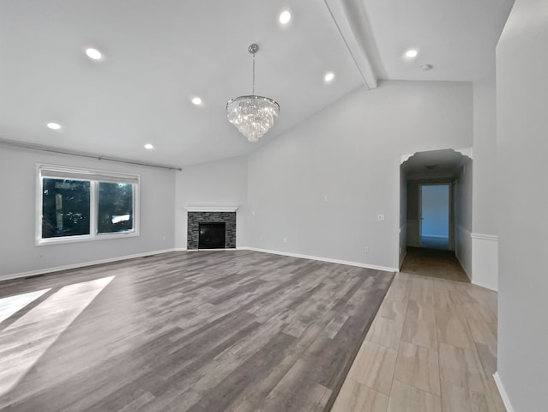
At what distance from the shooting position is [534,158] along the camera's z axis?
1.17 m

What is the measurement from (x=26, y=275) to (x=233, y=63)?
546cm

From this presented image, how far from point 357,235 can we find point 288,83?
3.45 meters

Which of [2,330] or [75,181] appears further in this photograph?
[75,181]

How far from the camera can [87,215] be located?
5.28m

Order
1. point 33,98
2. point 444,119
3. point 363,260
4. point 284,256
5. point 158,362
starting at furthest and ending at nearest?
point 284,256 → point 363,260 → point 444,119 → point 33,98 → point 158,362

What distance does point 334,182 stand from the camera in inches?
210

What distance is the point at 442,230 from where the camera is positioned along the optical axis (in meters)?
10.9

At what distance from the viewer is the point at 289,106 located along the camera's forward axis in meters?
5.07

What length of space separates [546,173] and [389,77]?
439 cm

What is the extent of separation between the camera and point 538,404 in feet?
3.57

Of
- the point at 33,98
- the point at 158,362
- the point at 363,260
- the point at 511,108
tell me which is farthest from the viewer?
the point at 363,260

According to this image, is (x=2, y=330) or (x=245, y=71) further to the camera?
(x=245, y=71)

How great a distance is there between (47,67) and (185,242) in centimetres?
502

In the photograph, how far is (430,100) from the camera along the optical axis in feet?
14.0

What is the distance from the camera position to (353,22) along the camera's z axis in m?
3.09

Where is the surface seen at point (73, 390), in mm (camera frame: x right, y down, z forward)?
(-1454, 1340, 1642)

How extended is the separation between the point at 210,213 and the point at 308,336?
533 centimetres

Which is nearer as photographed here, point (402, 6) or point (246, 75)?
point (402, 6)

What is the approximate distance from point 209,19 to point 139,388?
3840mm

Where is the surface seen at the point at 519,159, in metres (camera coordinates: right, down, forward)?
(1.47, -0.28, 1.36)

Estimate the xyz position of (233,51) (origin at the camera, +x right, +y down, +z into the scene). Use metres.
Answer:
(-0.60, -2.28, 3.35)

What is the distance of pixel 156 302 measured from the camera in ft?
10.3
